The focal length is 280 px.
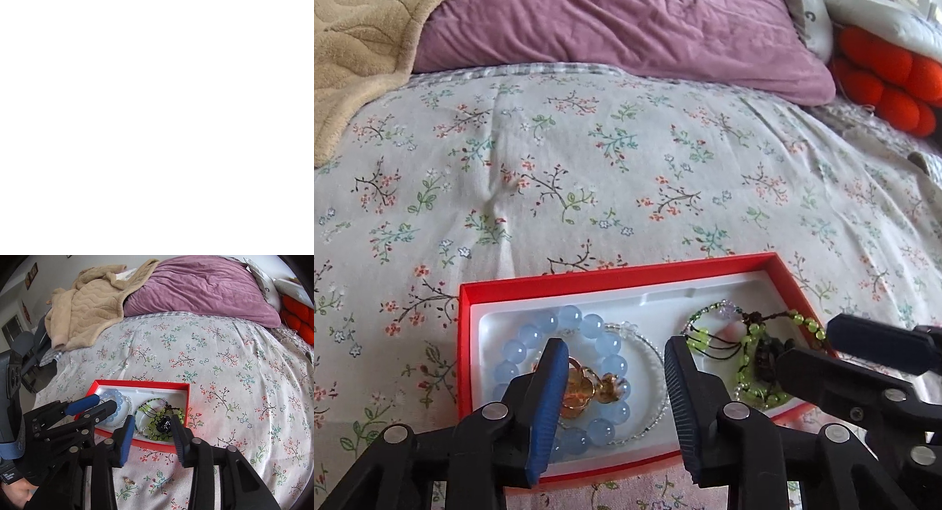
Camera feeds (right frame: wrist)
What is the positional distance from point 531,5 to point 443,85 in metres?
0.210

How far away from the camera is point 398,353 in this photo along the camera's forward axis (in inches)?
6.27

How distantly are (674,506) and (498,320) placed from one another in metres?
0.130

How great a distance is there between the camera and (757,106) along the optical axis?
0.421 m

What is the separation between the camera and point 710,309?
182 mm

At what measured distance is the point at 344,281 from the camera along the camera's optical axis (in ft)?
0.589

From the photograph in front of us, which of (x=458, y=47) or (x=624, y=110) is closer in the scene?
(x=624, y=110)

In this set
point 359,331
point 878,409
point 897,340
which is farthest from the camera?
point 359,331

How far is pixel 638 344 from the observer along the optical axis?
16.3 cm

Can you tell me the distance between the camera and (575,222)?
26.1 cm

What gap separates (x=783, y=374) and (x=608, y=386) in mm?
74

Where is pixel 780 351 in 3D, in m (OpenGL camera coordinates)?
(0.080, -0.050, -0.159)

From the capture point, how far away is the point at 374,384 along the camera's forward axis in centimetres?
14.3

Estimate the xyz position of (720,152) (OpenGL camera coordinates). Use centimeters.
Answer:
(9.8, 10.8, -33.3)

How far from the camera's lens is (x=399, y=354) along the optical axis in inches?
6.26

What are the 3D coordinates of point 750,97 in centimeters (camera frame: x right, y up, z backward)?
(19.0, 24.3, -45.6)

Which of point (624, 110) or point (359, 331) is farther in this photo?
point (624, 110)

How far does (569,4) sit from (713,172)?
0.386 meters

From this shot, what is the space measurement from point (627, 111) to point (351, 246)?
0.965 feet

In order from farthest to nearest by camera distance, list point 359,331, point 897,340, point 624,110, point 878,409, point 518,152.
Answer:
point 624,110, point 518,152, point 359,331, point 897,340, point 878,409

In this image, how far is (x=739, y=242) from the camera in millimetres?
268

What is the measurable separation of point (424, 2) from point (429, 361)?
0.479 metres

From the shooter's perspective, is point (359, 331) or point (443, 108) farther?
point (443, 108)
